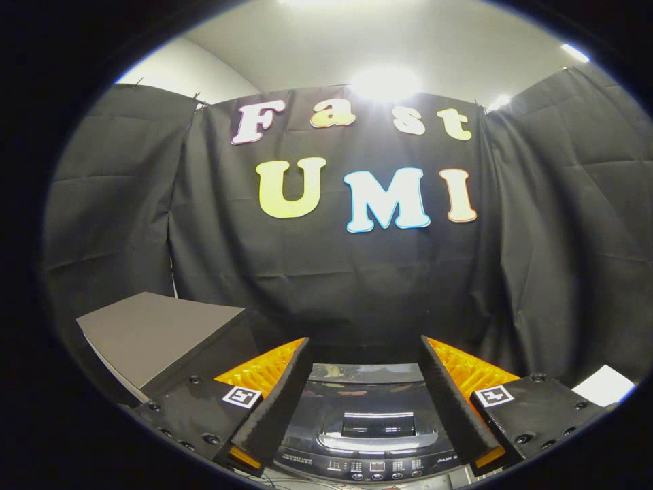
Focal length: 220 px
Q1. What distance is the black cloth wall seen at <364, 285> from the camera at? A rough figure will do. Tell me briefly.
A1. Maybe 90 cm.

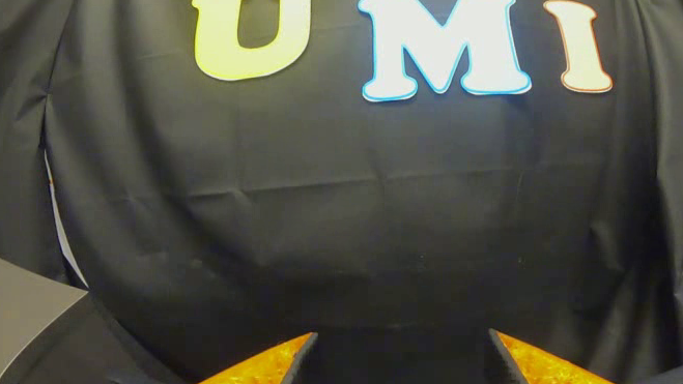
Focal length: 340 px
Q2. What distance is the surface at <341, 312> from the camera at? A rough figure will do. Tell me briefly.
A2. Maybe 76 cm.

